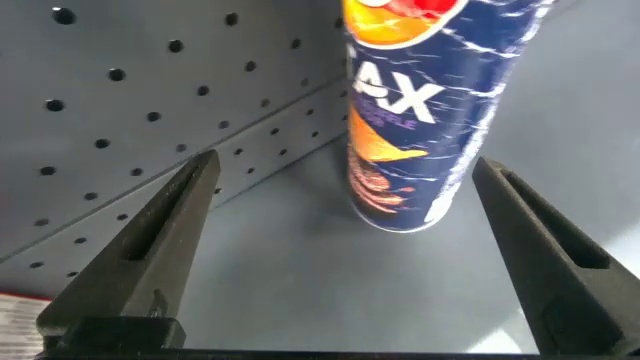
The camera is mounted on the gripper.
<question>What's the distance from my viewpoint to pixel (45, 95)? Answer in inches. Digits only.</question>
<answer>4.6</answer>
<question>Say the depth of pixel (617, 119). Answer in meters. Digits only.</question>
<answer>0.228</answer>
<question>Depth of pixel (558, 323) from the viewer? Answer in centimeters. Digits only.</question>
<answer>8.0</answer>
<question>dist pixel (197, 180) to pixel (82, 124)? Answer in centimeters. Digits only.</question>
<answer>6.7</answer>
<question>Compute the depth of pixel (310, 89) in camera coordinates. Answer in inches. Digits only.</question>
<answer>7.3</answer>
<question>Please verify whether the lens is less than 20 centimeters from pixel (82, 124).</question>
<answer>yep</answer>
